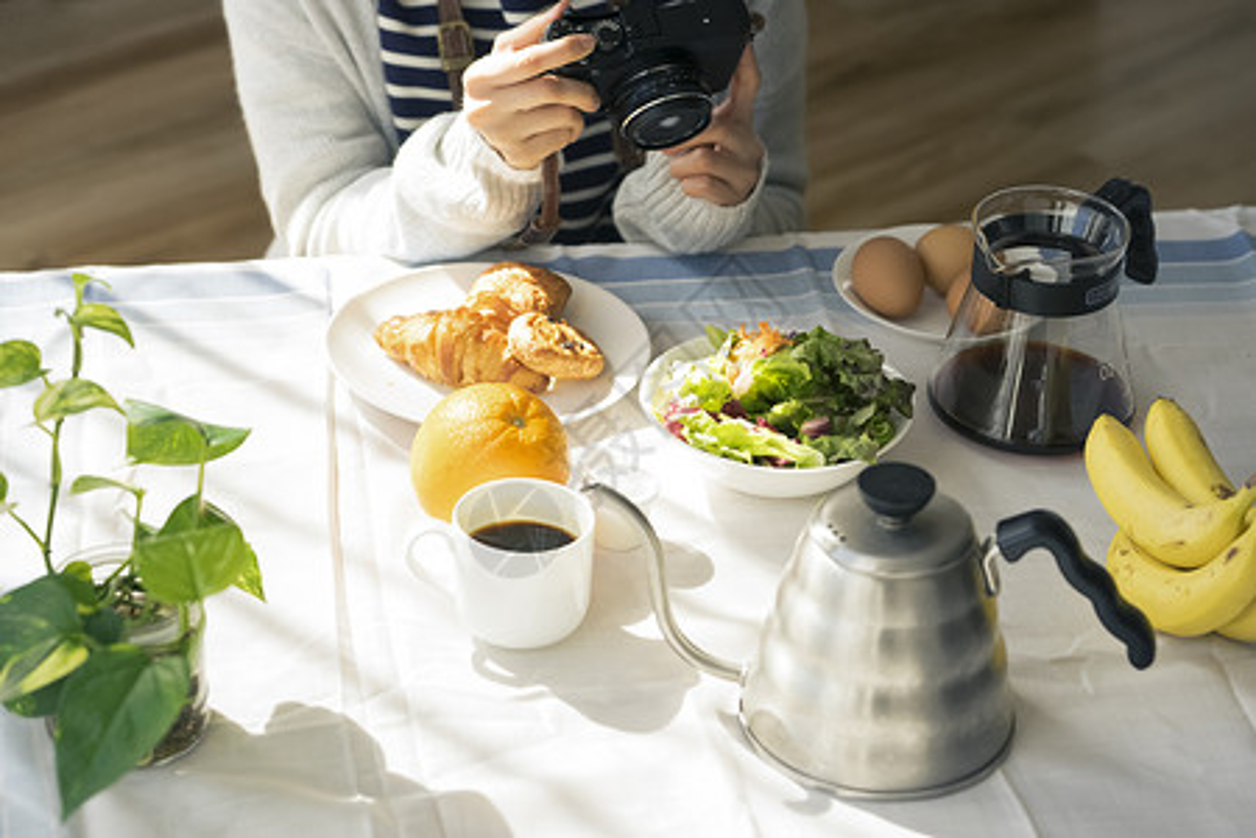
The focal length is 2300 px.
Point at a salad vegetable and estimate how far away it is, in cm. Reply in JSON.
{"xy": [785, 398], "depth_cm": 138.6}
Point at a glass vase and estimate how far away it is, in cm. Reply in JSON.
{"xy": [163, 646], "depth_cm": 111.6}
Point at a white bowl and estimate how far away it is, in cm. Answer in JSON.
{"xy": [743, 470], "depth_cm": 134.1}
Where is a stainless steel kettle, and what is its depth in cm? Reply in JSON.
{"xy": [891, 638], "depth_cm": 113.2}
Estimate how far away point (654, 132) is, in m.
1.48
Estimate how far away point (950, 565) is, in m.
1.13
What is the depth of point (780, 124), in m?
1.86
